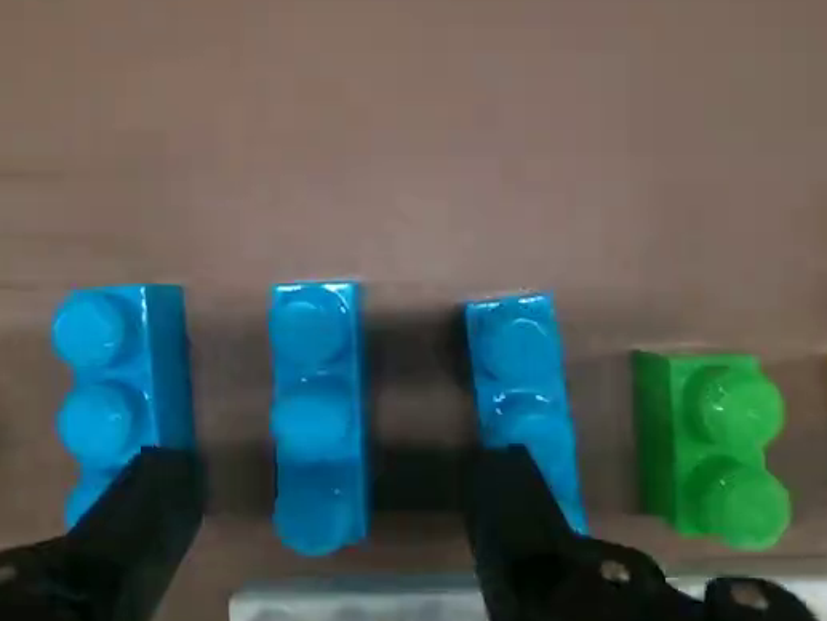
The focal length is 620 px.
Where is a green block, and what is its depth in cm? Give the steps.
Pixel: (707, 442)
Opposite edges: (706, 355), (718, 540)
Span in pixels = sqrt((718 - 706)^2 + (540 - 355)^2) = 185 px
Real span ≈ 6.1 cm
Distance = focal length * real span / span in pixels = 620 * 6.1 / 185 = 20.4 cm
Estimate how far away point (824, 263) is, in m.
0.251
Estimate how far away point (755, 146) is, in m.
0.256
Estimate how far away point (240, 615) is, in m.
0.234
